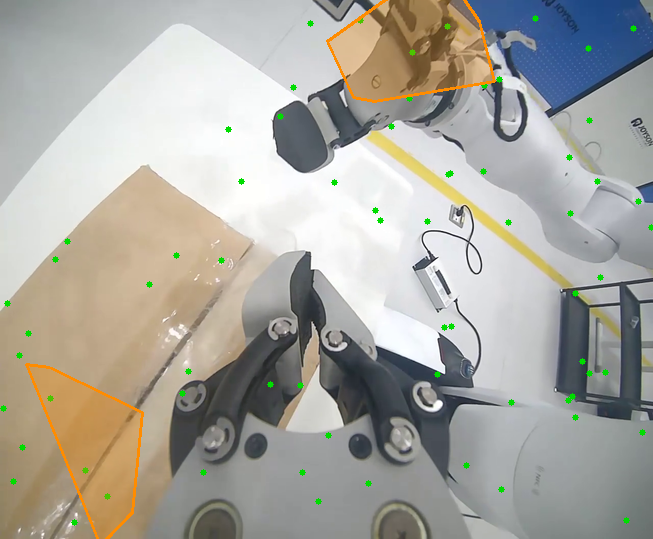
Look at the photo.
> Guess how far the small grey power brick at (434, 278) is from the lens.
126.3 cm
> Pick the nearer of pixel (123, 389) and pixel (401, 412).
pixel (401, 412)
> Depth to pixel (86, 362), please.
16.8 cm
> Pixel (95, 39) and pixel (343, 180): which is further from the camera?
pixel (95, 39)
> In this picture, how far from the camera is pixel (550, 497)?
27.2 cm
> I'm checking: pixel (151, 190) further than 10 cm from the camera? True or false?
true
